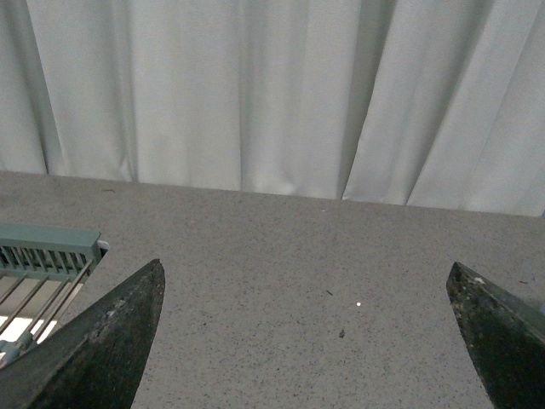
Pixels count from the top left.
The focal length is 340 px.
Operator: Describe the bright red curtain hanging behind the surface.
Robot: The curtain is white, not red.
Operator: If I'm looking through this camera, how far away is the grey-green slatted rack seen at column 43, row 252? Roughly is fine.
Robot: 475 millimetres
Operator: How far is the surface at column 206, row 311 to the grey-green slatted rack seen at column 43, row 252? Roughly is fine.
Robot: 256 millimetres
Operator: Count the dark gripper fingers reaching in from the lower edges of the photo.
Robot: There are two dark gripper fingers.
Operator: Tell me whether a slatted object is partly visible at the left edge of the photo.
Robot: Yes, it's partly visible there.
